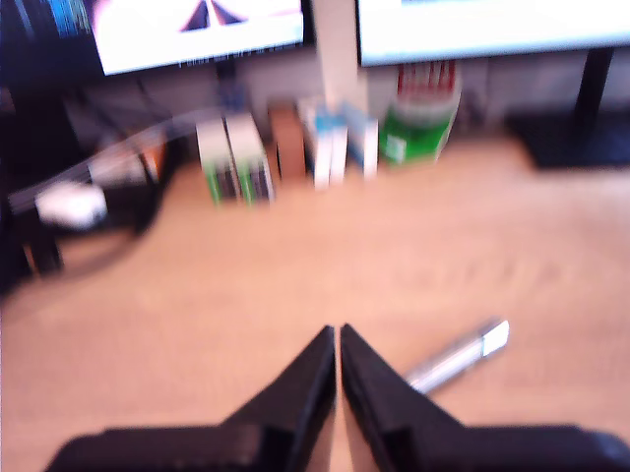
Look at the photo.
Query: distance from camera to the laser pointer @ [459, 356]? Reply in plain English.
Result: Estimated at 10.8 inches.
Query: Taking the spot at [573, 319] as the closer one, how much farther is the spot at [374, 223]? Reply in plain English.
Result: The spot at [374, 223] is farther by 5.0 inches.
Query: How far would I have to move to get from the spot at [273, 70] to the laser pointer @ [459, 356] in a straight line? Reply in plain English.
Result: 17.3 inches
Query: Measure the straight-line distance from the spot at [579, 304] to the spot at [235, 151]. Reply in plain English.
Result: approx 13.8 inches
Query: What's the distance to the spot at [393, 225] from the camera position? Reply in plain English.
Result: About 16.4 inches.
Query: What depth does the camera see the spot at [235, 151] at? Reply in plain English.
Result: 18.9 inches from the camera.
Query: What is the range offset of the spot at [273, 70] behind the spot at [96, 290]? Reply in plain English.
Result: Roughly 7.5 inches farther from the camera.
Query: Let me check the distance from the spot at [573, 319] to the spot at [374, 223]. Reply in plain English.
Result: About 7.4 inches apart.
